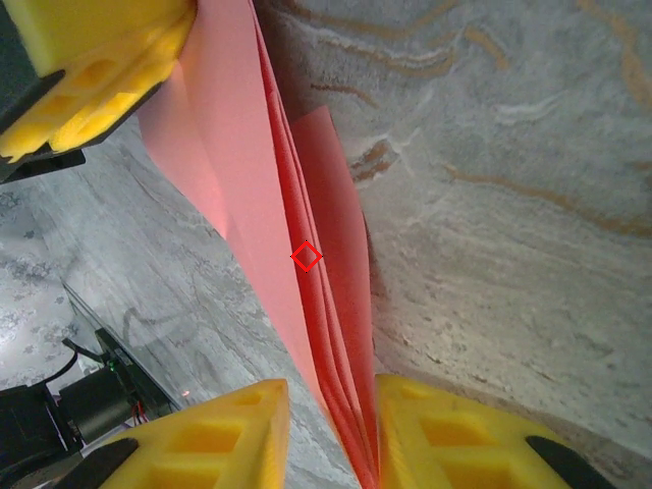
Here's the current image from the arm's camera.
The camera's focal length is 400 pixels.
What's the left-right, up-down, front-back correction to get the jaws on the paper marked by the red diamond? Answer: The hand-frame displacement from the fingertips to the paper marked by the red diamond is 0.6 cm left, 2.8 cm up and 1.7 cm forward.
